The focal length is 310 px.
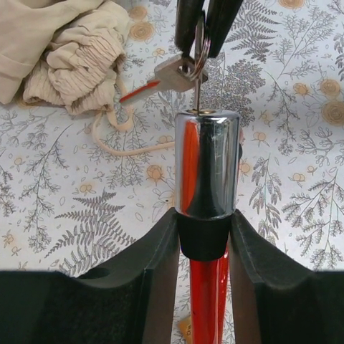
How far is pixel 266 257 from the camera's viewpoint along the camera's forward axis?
0.277ft

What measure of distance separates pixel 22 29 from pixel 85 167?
0.17 meters

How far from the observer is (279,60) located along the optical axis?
41.6 centimetres

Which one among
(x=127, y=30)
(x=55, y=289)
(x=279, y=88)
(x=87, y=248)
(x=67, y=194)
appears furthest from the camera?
(x=127, y=30)

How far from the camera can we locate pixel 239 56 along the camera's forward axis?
1.401 ft

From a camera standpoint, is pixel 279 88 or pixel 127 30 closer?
pixel 279 88

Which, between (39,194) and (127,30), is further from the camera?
(127,30)

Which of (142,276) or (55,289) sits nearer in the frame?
(55,289)

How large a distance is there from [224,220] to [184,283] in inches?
8.36

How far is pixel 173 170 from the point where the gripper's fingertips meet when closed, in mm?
219

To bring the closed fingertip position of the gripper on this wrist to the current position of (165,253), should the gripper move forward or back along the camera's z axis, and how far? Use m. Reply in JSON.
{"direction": "back", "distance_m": 0.055}

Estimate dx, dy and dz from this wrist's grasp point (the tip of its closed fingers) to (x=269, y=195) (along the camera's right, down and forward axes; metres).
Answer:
(0.094, 0.006, 0.189)

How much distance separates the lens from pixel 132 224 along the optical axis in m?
0.34

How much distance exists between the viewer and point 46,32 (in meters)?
0.38

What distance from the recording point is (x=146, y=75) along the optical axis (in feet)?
1.41

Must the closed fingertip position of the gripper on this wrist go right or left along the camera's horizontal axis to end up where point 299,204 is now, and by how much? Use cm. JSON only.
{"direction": "right", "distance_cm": 12.6}

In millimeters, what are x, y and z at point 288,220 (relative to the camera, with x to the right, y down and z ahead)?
(128, 53, 324)

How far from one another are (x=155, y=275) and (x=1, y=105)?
1.437ft

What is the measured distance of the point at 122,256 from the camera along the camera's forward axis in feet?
0.29

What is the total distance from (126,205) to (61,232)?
0.07 meters

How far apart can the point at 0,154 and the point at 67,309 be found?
0.42 meters

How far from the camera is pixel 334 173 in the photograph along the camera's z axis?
0.34 m

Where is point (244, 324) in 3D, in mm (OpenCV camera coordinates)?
(19, 39, 76)

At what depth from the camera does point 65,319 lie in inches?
1.49

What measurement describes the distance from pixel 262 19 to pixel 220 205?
1.408 ft

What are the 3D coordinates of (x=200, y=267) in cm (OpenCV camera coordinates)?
(1.2, 4.0, 12.9)

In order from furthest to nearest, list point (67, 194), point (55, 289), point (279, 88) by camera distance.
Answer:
point (279, 88) > point (67, 194) > point (55, 289)
